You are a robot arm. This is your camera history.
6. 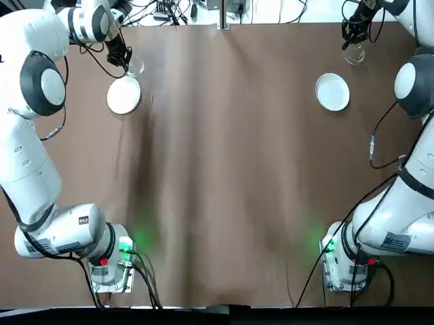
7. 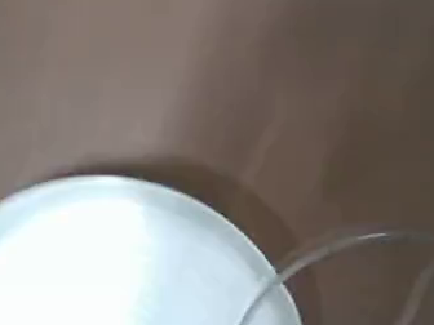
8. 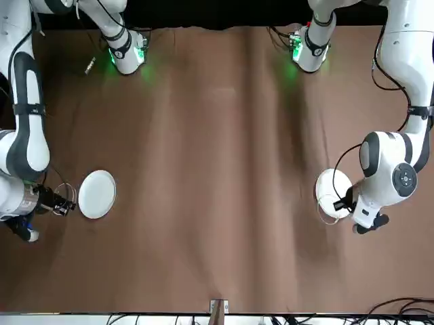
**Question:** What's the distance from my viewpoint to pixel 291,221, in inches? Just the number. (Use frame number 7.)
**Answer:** 9.6

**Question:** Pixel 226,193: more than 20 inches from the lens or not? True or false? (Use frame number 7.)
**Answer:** False

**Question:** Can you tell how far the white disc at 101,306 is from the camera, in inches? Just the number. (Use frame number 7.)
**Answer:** 10.1

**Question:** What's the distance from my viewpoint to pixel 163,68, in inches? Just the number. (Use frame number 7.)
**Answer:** 9.5

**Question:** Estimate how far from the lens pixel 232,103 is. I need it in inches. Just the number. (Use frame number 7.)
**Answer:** 9.5

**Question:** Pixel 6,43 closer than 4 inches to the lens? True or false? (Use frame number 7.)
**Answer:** False

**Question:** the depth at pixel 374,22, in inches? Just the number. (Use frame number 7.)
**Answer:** 9.0

